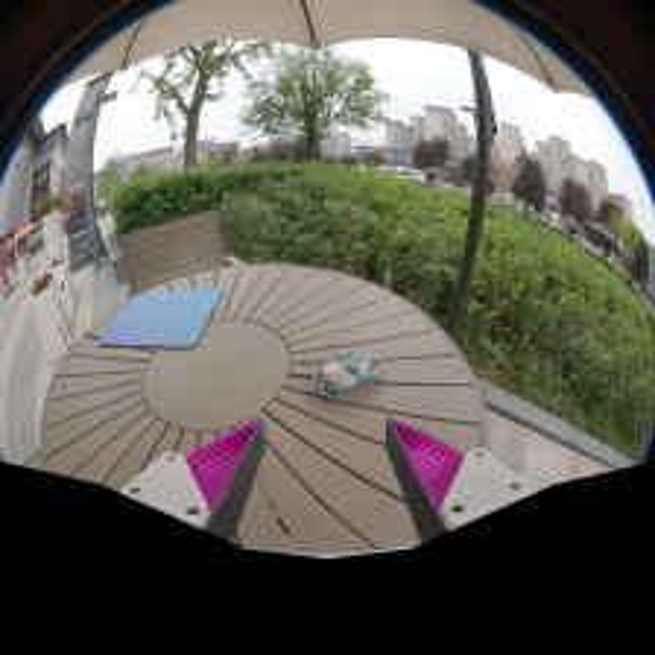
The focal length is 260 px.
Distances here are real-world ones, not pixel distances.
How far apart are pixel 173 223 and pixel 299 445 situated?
1103 millimetres

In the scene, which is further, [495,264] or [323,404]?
[495,264]

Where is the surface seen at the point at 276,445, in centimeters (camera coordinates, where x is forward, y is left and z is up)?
(26.1, 5.8, -13.4)

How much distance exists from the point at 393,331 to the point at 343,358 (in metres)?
0.139

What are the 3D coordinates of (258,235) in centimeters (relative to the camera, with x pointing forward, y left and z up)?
(239.2, 69.2, 91.4)

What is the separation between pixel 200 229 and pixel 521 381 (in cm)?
196.8

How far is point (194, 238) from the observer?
0.992m

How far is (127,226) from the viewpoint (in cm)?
229.2

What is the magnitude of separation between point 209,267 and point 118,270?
2313 mm

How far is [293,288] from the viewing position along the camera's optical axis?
0.574 metres

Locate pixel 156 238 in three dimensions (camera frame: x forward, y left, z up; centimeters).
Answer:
(88.7, 75.4, 38.8)

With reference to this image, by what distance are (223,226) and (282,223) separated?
84.4 cm

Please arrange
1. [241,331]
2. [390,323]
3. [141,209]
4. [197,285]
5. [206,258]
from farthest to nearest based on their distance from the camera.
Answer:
[141,209], [206,258], [197,285], [390,323], [241,331]

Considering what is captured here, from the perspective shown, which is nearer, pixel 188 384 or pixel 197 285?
pixel 188 384

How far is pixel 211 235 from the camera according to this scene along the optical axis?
103.9 cm

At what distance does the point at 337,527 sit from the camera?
0.185m

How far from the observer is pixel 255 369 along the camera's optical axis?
0.360 metres

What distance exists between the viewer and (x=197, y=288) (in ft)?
1.881

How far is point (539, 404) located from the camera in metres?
1.117

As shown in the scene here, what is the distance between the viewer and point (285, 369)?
36.4cm

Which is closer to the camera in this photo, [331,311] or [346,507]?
[346,507]

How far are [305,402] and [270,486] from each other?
4.82 inches

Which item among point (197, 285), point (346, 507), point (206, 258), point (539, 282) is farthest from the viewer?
point (539, 282)
